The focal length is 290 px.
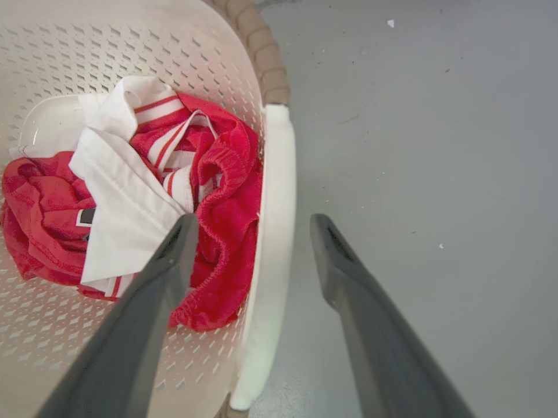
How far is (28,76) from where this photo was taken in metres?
0.223

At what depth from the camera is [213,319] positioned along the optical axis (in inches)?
8.39

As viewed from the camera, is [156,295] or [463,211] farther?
[463,211]

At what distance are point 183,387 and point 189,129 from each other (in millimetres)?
189

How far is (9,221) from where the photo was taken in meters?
0.247

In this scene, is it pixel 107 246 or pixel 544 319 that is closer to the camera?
pixel 107 246

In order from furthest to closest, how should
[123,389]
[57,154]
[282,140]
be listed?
[57,154]
[282,140]
[123,389]

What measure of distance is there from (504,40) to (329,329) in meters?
0.291

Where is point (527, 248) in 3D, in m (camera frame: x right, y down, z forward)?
(0.213, 0.034, 0.262)

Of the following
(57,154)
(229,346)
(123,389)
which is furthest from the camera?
(57,154)

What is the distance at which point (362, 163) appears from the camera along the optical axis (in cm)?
26.4

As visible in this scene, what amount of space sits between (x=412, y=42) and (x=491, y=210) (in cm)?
15.9

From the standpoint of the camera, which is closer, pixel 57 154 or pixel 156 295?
pixel 156 295

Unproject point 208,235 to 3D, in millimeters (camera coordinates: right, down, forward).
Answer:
(-54, 20, 215)

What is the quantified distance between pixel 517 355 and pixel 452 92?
0.774 ft

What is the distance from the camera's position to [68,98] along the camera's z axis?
256mm

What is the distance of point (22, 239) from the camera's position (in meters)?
0.251

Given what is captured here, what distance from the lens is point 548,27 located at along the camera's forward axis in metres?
0.248

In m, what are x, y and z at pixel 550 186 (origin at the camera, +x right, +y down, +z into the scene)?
(0.229, -0.019, 0.259)

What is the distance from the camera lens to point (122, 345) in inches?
2.51

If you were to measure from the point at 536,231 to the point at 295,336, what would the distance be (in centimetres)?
22.7

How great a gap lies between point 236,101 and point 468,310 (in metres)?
0.264

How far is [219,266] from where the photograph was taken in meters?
0.211
